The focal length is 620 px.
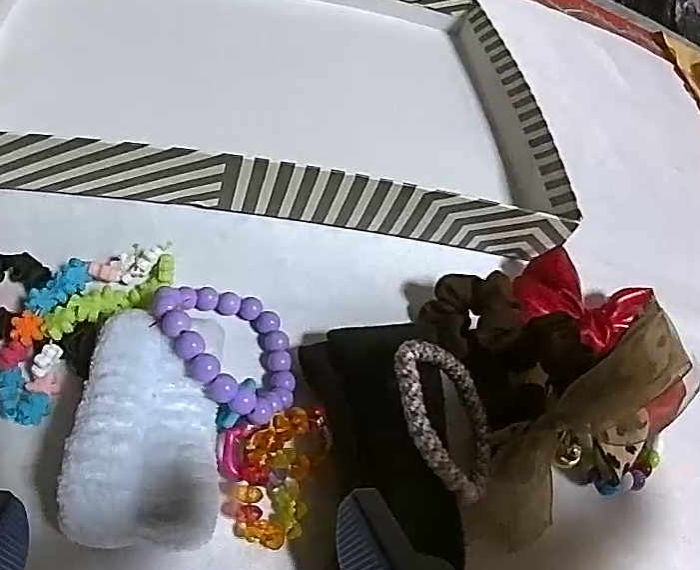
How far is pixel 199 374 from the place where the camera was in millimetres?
191

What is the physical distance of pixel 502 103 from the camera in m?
0.388

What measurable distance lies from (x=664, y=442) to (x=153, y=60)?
354 millimetres

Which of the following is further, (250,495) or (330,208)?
(330,208)

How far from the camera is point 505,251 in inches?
12.56

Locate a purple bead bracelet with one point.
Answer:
[235, 352]

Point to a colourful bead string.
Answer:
[75, 322]

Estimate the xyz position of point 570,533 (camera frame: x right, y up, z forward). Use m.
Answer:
(0.103, -0.104, 0.244)

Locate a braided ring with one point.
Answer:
[437,411]

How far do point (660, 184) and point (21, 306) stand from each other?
45.3cm

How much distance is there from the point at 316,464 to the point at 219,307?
7.5cm

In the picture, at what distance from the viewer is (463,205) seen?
11.19 inches

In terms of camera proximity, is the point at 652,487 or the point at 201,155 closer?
the point at 201,155

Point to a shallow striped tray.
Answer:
[224,186]

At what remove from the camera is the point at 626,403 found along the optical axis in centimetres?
21.2

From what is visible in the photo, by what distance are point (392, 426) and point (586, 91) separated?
402 mm

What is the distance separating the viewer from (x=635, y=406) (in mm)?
214

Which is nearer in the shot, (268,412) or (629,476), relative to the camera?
(268,412)

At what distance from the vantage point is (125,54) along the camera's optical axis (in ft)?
1.070

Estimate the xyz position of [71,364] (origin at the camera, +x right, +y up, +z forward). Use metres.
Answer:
(-0.103, -0.029, 0.211)

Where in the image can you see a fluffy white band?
(135, 446)

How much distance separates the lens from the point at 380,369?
0.732ft
